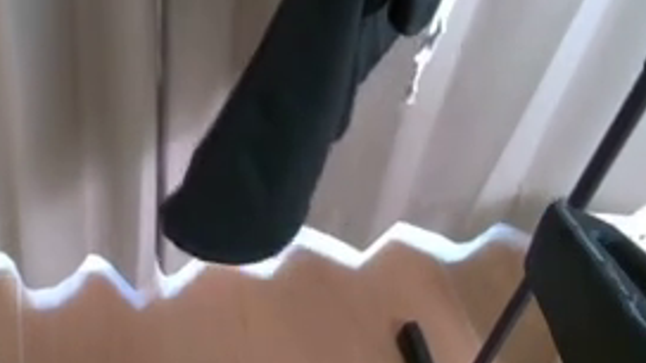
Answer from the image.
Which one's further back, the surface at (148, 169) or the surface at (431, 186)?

surface at (431, 186)

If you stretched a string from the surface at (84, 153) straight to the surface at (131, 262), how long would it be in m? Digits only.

0.25

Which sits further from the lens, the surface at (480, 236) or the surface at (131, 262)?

surface at (480, 236)

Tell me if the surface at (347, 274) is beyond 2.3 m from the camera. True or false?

false

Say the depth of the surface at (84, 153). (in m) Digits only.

1.26

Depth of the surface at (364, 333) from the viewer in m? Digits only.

1.49

